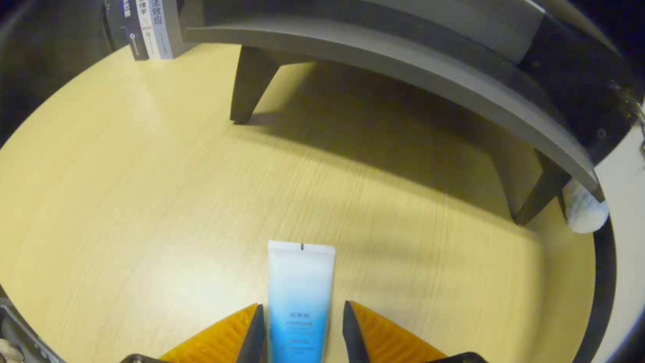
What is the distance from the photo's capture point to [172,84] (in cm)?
28.1

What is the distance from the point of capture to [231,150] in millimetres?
220

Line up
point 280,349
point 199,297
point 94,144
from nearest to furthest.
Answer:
point 280,349, point 199,297, point 94,144

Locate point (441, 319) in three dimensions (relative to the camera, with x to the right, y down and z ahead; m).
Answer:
(0.096, 0.119, 0.155)

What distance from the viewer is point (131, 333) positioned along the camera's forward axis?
117 millimetres

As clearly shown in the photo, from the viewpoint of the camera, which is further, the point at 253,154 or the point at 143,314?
the point at 253,154

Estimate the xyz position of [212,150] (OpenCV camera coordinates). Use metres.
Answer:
(-0.100, -0.035, 0.218)

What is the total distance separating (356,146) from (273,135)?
7.9cm

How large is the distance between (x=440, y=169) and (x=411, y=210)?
0.221 feet

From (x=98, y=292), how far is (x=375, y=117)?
332 mm

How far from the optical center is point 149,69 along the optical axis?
1.019ft

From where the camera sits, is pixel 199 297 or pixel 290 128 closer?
pixel 199 297

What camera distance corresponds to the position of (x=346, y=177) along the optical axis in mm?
214

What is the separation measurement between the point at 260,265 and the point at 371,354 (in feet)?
0.359

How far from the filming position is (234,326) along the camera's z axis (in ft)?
0.333

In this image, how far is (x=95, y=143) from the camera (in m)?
0.218

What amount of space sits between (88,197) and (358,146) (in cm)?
28.0

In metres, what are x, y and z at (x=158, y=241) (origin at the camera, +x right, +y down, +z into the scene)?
(-0.129, 0.051, 0.166)

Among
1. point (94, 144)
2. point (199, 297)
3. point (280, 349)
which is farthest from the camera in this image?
point (94, 144)

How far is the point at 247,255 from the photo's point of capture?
0.554 feet

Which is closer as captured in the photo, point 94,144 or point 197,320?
point 197,320

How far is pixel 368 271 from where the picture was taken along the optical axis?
0.564 ft

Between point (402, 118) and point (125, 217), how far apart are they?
0.302 m
